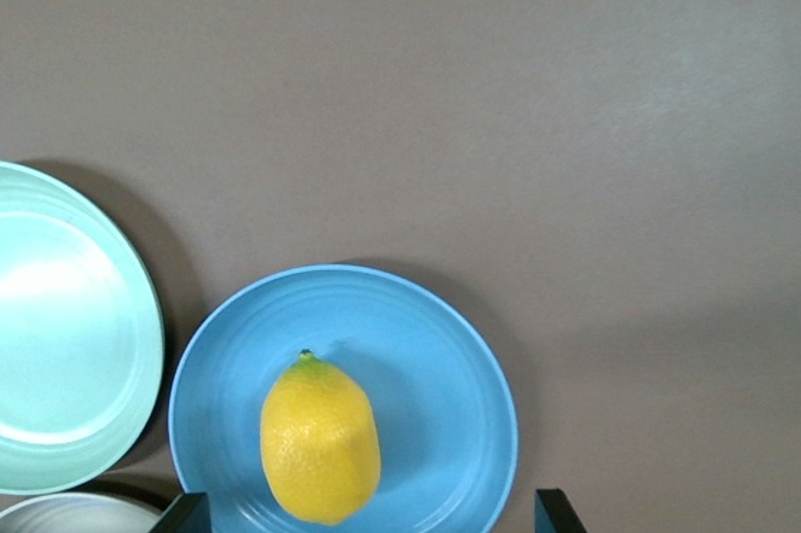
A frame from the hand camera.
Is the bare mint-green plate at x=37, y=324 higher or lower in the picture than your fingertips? higher
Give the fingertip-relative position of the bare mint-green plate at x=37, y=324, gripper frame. left: 207 mm, up: 25 mm, forward: 164 mm
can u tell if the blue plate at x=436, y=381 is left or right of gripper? right
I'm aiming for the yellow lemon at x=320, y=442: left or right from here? left
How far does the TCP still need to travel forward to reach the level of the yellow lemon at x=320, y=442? roughly 102 mm
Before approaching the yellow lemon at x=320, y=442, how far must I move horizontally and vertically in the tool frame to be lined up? left: 32 mm, down: 23 mm
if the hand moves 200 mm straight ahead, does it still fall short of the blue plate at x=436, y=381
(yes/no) no
